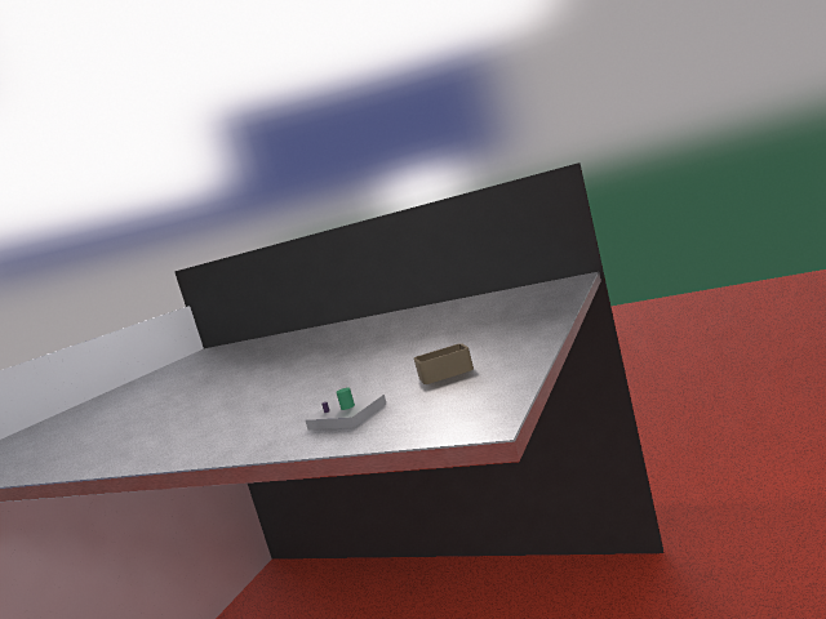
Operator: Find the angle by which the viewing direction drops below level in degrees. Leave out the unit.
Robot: 9
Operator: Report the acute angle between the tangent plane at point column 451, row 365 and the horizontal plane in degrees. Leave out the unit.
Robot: 90
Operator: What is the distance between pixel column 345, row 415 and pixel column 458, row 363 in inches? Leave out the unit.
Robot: 9.4
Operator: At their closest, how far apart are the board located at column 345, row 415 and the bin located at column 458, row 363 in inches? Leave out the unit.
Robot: 3.5
